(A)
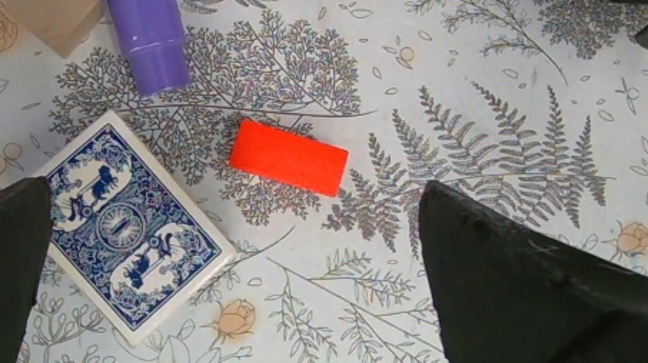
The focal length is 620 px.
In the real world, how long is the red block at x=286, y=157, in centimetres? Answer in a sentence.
That's around 5.5 cm.
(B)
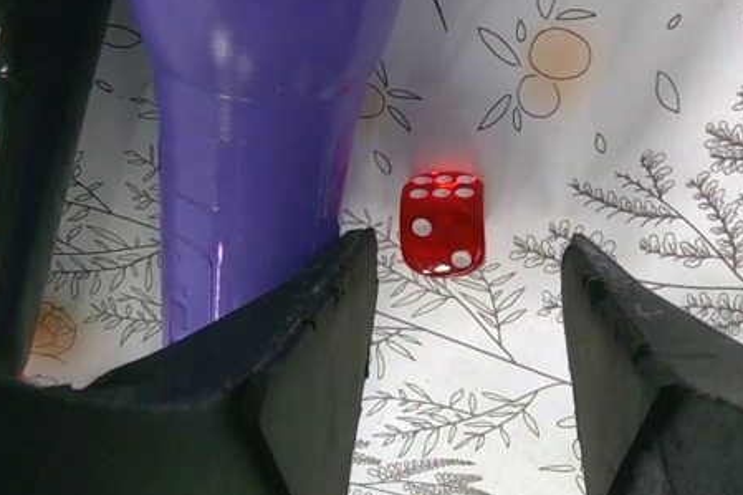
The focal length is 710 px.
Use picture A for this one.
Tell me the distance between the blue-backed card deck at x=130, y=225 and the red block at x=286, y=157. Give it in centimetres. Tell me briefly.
Best guess: 7.9 cm.
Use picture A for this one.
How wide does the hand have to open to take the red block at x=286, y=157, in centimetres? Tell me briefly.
Somewhere near 2.5 cm.
